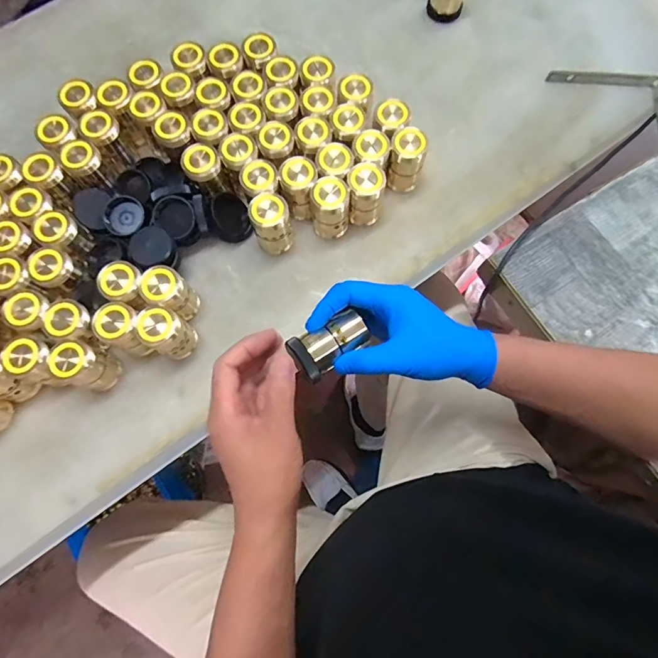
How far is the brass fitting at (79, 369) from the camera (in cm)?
40.0
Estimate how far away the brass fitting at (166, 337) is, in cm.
40.6
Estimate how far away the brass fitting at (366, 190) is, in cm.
44.4
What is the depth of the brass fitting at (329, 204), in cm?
43.6
